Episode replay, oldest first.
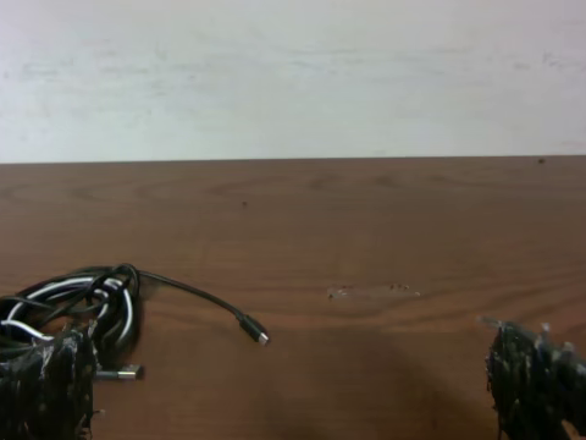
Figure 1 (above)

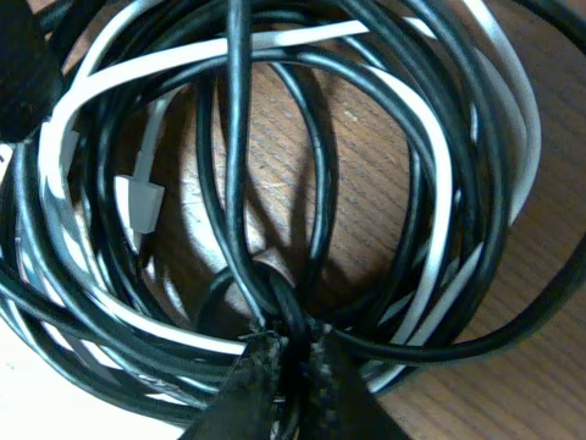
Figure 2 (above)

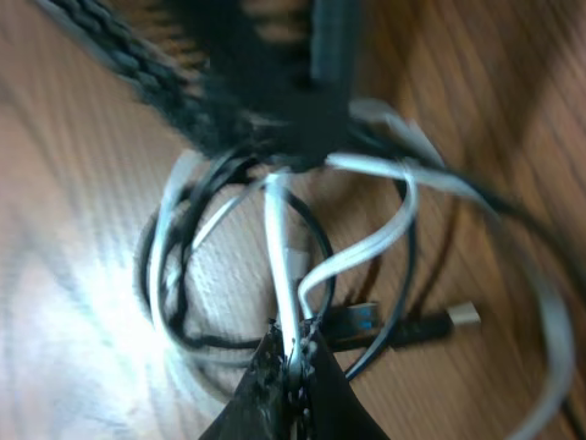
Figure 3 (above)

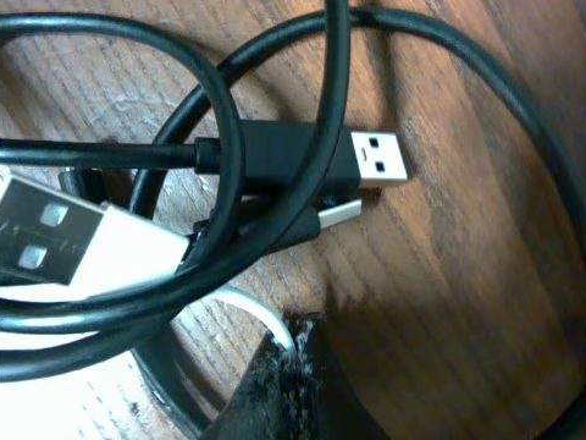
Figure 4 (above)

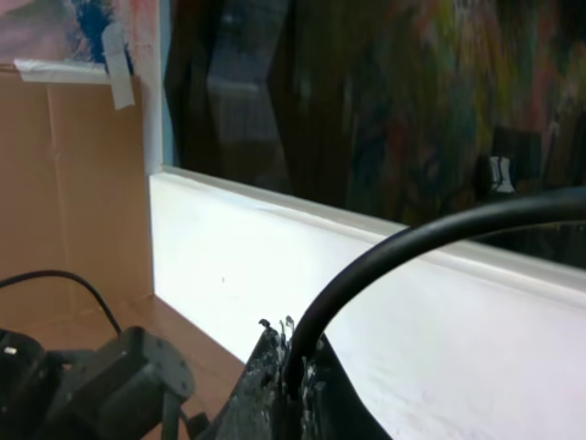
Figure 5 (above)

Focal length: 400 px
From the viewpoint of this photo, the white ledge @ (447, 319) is 520 mm away.
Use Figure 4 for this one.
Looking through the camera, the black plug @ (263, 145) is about 80 mm away.
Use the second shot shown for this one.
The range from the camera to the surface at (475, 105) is 90 mm.
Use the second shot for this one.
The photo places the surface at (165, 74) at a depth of 98 mm.
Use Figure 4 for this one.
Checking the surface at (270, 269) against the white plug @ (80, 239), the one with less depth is the white plug @ (80, 239).
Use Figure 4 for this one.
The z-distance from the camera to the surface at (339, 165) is 84 mm.
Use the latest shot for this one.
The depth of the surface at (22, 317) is 939 mm.
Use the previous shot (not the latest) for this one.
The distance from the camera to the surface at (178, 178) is 96 mm.
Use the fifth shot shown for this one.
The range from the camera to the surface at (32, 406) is 265 mm.
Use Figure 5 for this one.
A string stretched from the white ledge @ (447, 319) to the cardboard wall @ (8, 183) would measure 934 mm.
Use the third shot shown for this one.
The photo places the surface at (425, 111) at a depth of 199 mm.
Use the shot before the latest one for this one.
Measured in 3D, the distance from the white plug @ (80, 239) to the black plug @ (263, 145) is 37 mm.
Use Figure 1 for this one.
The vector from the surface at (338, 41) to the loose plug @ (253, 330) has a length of 387 mm.
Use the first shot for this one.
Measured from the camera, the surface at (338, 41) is 512 mm away.
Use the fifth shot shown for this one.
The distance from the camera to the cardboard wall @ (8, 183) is 870 mm.
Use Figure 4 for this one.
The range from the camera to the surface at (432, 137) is 95 mm.
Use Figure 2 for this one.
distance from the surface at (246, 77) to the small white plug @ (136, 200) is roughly 47 mm
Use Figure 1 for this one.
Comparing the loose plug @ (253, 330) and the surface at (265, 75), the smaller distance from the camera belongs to the loose plug @ (253, 330).
